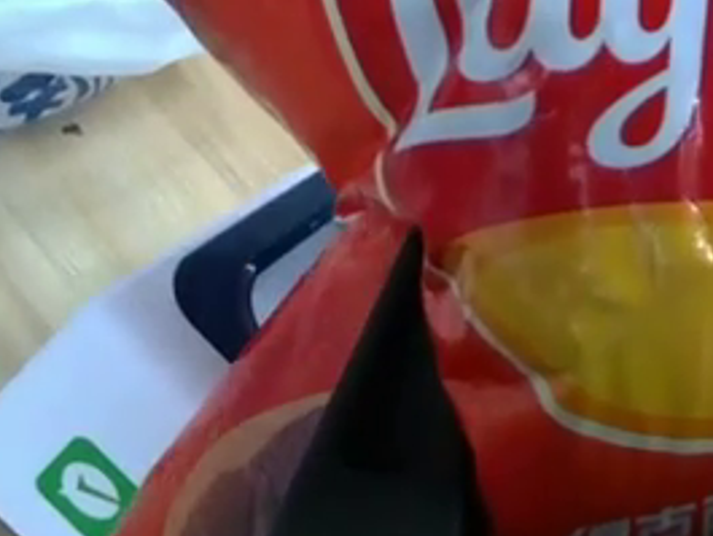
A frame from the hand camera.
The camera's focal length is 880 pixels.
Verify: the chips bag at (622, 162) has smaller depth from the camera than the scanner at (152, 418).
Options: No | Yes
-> Yes
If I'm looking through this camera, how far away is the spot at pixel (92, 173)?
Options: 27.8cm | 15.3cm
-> 27.8cm
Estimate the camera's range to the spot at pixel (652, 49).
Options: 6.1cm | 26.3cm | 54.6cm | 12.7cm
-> 6.1cm
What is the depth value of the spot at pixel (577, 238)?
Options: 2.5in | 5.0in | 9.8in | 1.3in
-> 2.5in
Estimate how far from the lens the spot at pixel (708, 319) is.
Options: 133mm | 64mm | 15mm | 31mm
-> 64mm
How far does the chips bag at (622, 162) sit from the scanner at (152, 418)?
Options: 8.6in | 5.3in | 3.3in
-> 5.3in
